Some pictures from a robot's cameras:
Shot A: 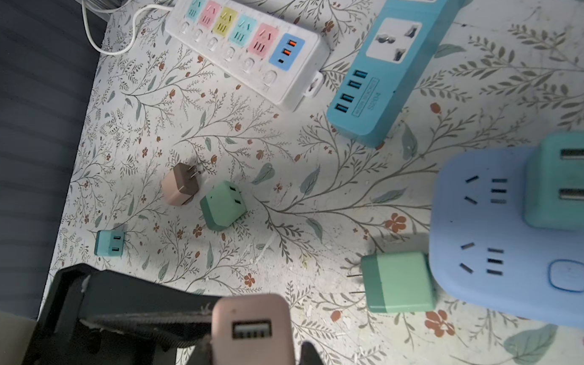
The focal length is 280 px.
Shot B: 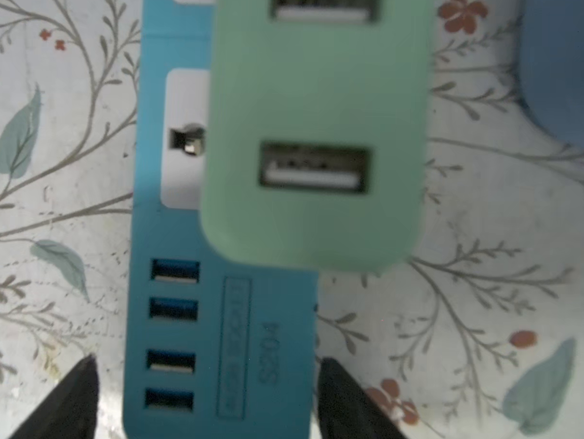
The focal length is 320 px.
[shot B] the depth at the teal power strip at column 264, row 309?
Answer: 8.5 cm
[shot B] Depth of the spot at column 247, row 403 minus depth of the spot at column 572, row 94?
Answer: -2.5 cm
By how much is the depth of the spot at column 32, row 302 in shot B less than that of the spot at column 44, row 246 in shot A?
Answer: 48.8 cm
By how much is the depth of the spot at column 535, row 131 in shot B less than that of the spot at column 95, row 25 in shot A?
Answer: 54.4 cm
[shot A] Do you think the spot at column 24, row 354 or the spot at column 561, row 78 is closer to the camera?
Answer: the spot at column 24, row 354
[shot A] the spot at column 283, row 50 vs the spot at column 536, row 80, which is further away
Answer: the spot at column 283, row 50
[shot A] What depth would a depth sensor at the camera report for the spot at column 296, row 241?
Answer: 29.5 cm
